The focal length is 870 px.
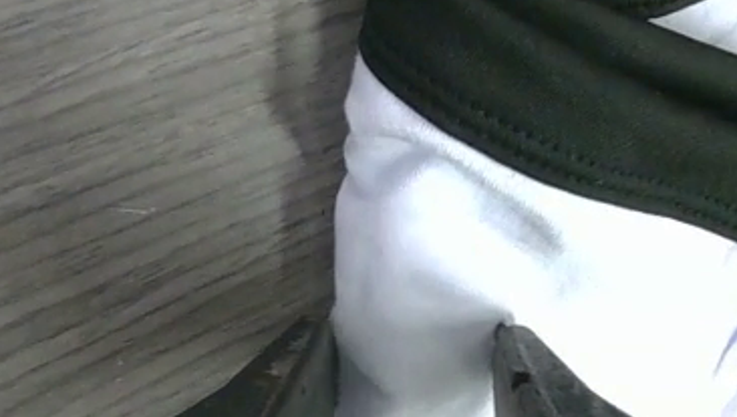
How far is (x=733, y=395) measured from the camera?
6.28 inches

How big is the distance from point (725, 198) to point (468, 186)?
0.133 feet

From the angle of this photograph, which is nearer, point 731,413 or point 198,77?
point 198,77

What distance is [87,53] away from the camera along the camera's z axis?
0.413 feet

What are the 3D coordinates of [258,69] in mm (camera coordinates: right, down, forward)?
(-17, -21, 136)

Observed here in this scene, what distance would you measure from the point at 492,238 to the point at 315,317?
0.034m

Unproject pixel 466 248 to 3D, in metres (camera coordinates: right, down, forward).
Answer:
(0.015, 0.006, 0.130)

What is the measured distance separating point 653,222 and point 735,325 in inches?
1.41

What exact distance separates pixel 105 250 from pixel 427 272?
4.9 cm

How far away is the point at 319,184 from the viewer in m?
0.145

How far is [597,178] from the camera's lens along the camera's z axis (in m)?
0.125

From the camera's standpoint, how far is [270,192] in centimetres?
14.2

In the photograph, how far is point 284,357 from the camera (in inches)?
4.82

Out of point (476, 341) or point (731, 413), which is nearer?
point (476, 341)

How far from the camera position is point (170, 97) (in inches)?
5.20

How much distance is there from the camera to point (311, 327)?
0.140 m

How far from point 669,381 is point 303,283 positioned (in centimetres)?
6.6

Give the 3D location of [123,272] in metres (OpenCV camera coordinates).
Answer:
(-0.037, 0.010, 0.136)

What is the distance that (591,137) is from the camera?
0.122m

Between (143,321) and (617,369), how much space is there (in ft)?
0.256

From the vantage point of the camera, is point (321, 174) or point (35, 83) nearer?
point (35, 83)
